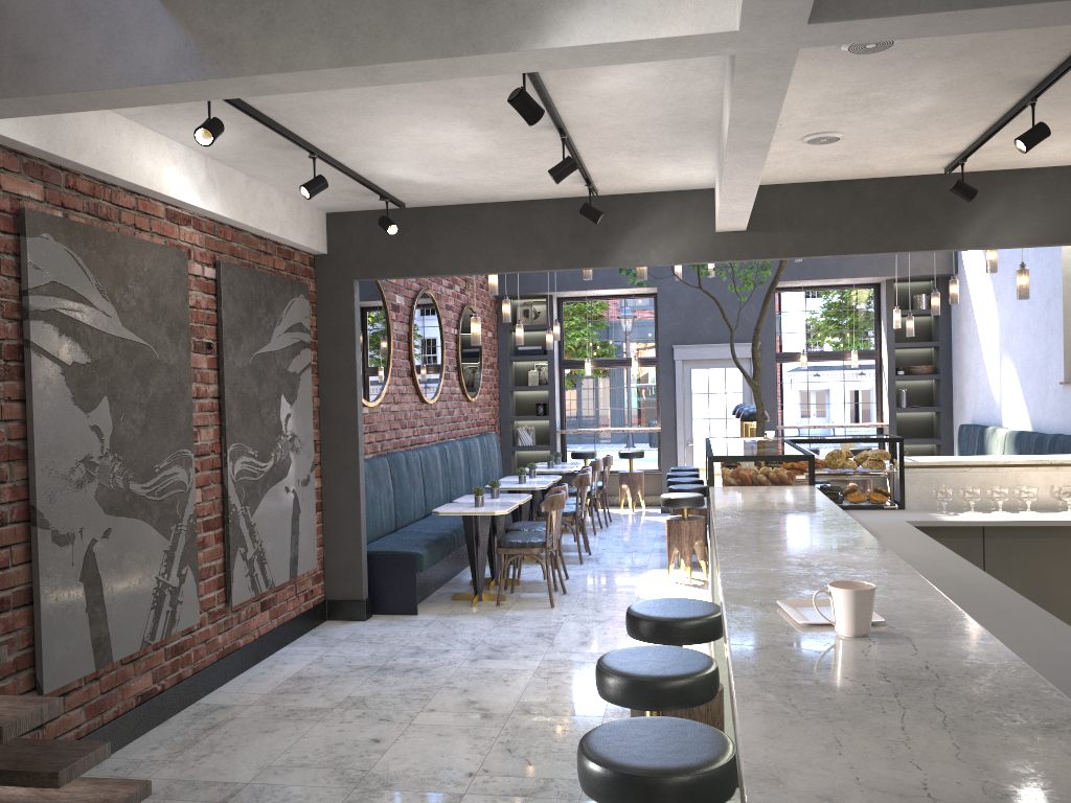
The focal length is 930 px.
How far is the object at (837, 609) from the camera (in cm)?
190.2
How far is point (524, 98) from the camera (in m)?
3.675
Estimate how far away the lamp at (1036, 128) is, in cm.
440.7
